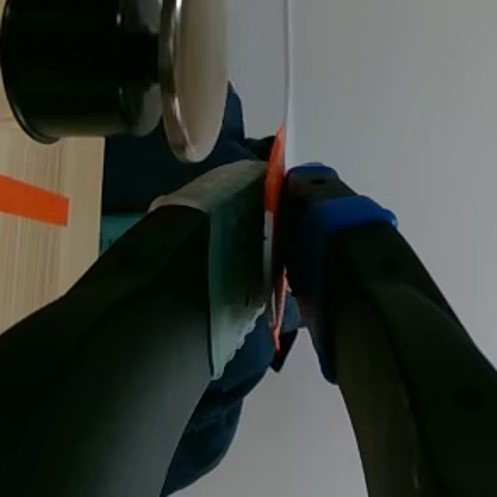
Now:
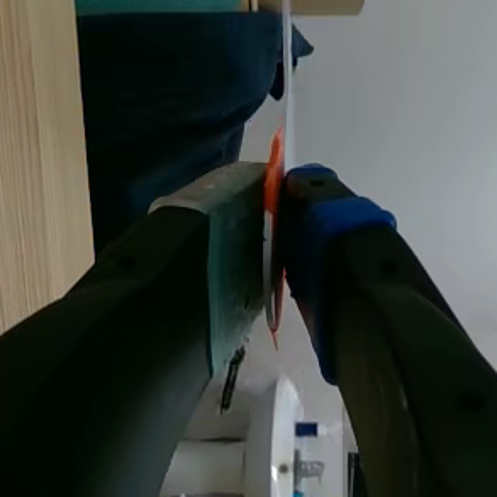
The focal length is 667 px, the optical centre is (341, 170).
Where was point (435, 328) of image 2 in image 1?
on the gripper
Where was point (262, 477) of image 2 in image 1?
out of view
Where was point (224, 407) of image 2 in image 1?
out of view
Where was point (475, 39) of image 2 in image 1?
[471, 305]
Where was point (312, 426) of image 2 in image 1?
out of view
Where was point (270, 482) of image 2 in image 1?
out of view
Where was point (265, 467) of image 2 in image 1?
out of view
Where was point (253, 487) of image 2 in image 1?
out of view
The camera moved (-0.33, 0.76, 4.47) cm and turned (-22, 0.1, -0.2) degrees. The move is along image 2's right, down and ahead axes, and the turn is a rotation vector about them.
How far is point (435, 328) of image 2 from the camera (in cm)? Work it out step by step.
Match in image 1: it moves with the camera, so can't triangulate
Depth by eye ≈ 7.6 cm
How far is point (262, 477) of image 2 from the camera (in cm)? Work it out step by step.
Match in image 1: out of view, so can't triangulate
Depth by eye ≈ 198.7 cm
